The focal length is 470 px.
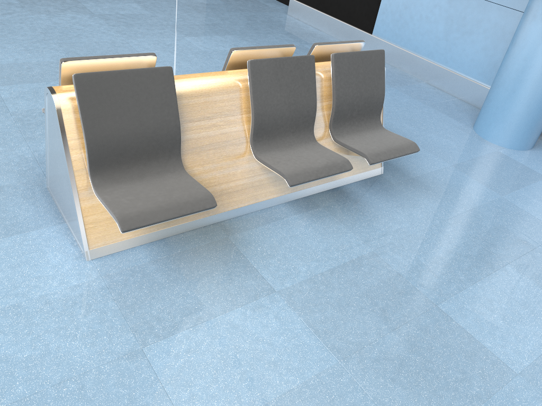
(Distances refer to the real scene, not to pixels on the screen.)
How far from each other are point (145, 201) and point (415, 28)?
466 centimetres

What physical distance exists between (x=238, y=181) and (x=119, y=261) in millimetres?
852

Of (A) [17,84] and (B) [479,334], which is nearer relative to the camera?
(B) [479,334]

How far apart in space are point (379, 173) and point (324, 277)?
1.35 meters

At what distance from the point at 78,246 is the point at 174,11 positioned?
5.00 m

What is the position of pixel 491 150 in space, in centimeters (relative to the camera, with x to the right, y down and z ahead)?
(204, -48, 435)

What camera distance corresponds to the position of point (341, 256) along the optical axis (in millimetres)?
2771

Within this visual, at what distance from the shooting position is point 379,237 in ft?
9.79

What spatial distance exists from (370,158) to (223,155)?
938mm

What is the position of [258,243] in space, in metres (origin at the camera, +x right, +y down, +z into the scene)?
(-0.08, 0.24, 2.75)

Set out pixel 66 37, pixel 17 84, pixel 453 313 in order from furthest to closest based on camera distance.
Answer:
pixel 66 37, pixel 17 84, pixel 453 313

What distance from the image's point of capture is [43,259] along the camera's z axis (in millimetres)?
2390

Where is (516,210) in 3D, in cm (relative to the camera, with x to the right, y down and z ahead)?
(185, 6, 353)

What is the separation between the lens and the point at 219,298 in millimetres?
2358

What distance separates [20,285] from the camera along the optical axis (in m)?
2.23

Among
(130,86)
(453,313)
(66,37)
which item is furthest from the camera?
(66,37)

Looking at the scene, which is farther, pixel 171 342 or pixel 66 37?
pixel 66 37

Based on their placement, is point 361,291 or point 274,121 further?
point 274,121

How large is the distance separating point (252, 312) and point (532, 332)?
1.50 metres

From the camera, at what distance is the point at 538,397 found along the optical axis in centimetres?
217

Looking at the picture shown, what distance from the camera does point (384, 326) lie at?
7.79 feet

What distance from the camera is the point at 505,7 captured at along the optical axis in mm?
4790

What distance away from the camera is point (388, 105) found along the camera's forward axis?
4892mm
